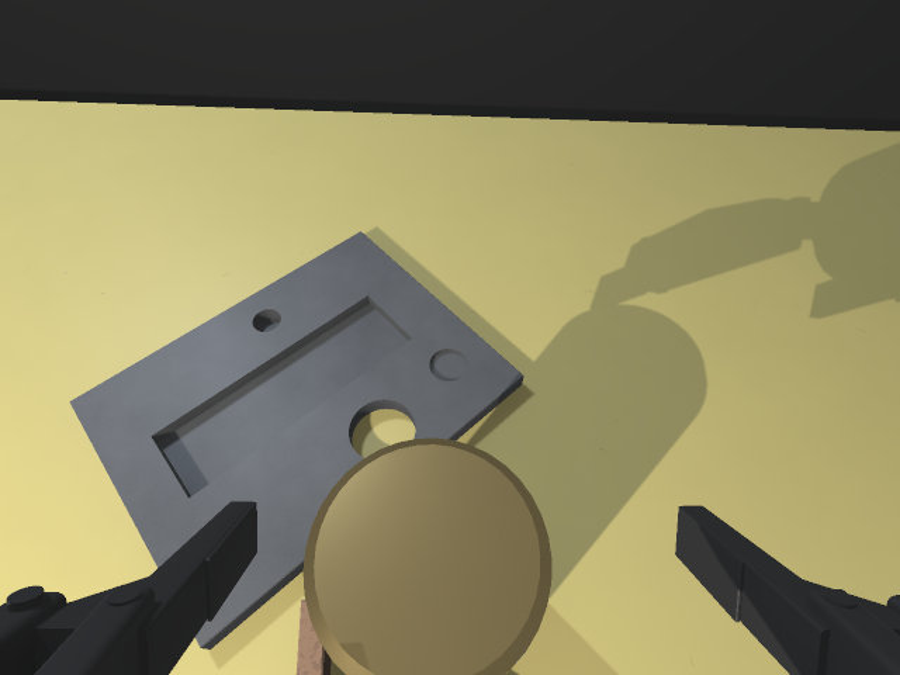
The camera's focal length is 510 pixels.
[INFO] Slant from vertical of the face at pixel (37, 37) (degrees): 0
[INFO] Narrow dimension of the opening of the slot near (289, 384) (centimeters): 4.5
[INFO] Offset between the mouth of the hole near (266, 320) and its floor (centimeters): 0.9
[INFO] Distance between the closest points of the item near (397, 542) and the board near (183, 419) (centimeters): 1.6
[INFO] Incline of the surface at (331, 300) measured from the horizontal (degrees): 0
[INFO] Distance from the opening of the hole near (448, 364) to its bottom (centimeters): 0.3
